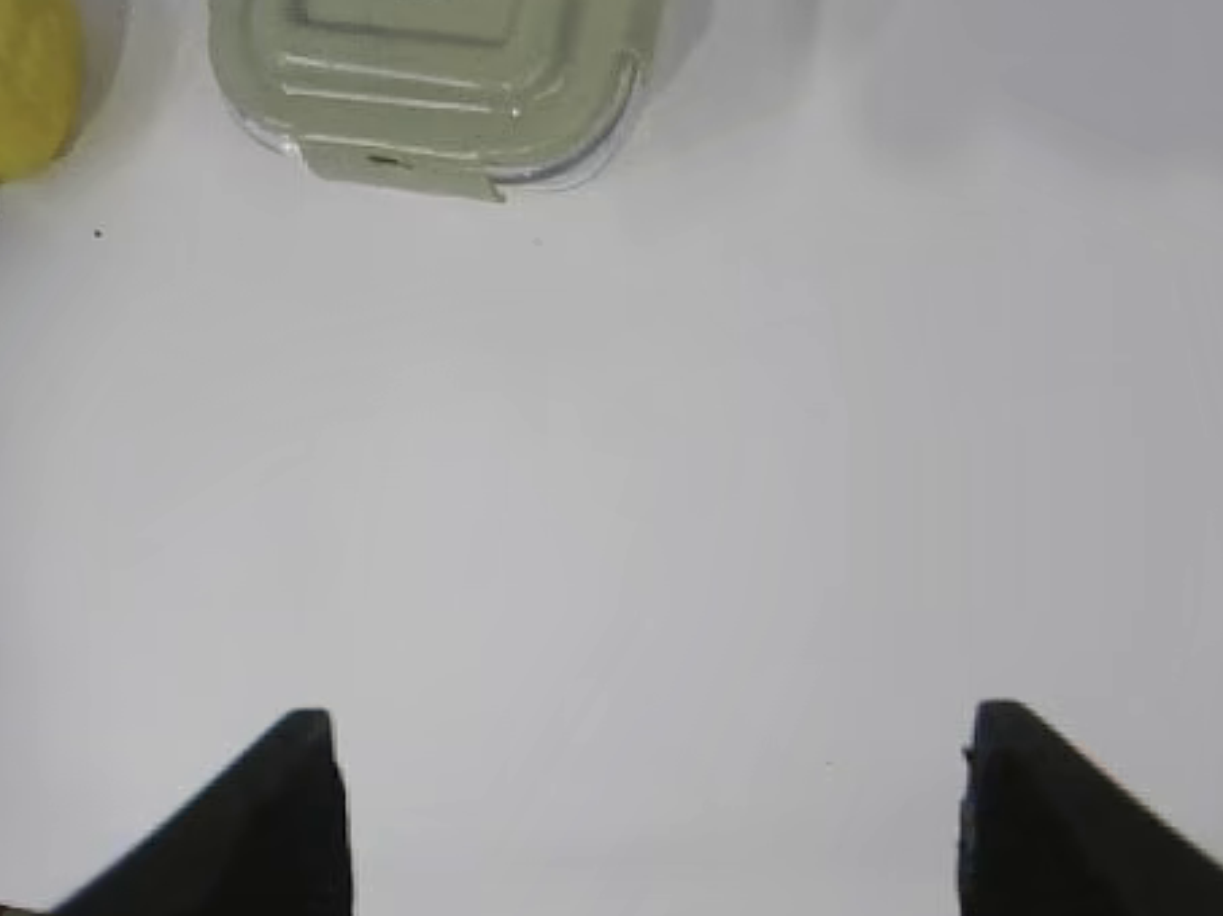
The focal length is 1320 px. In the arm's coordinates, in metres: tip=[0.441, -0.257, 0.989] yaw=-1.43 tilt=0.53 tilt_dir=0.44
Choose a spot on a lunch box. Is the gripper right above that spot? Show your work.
Lunch box: at (441, 41)
Where the gripper would land: (779, 689)
Offset right in the image ≈ -0.070 m
Offset up in the image ≈ 0.146 m
Image right, in the arm's axes = (cos(yaw), sin(yaw)) = (cos(-1.43), sin(-1.43)) = (0.140, -0.990)
Image up, in the arm's axes = (-sin(yaw), cos(yaw)) = (0.990, 0.140)
Move = offset right * image right + offset up * image up = -0.070 * (0.140, -0.990) + 0.146 * (0.990, 0.140) = (0.135, 0.090) m
New position = tip + move = (0.441, -0.257) + (0.135, 0.090) = (0.576, -0.167) m
Distance to move = sqrt(0.135^2 + 0.090^2) = 0.162 m
Lined up (within 0.02 m)? 0.162 >= 0.02, so no
